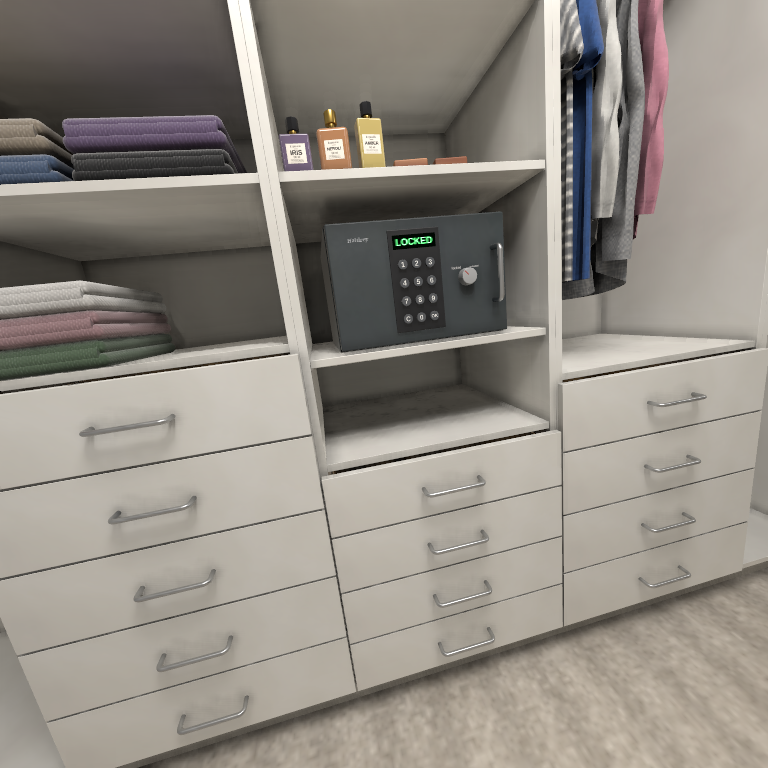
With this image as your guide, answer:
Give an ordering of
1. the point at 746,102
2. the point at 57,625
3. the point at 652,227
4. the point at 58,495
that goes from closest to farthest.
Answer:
1. the point at 58,495
2. the point at 57,625
3. the point at 746,102
4. the point at 652,227

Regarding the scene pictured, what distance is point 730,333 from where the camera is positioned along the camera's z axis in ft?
3.233

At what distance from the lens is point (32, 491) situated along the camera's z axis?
2.044 feet

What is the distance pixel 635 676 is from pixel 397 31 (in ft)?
5.556

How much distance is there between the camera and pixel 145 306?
0.807 m

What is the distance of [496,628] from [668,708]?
1.417 ft

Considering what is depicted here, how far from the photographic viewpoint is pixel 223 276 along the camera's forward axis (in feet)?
3.642

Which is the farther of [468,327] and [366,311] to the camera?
[468,327]

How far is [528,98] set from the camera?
74.2 cm

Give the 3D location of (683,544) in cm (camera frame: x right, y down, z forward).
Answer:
(89.1, 47.7, 99.1)

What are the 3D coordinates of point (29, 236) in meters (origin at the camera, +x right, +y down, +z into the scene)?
(-0.806, -0.335, 0.757)

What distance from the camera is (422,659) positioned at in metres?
0.877

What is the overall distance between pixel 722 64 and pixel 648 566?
1417mm

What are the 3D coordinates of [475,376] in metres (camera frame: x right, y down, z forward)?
(0.336, -0.027, 1.222)

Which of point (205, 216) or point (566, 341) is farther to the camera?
point (566, 341)

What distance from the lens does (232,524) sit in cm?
71.0

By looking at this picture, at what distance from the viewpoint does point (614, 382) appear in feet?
2.741

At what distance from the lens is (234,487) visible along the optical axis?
69.6 centimetres

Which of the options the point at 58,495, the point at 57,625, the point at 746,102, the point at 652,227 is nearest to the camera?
the point at 58,495

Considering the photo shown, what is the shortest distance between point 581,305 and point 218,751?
186.0 centimetres

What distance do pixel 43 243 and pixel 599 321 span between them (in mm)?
1860

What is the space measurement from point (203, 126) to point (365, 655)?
3.960ft

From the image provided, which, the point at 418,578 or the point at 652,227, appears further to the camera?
the point at 652,227
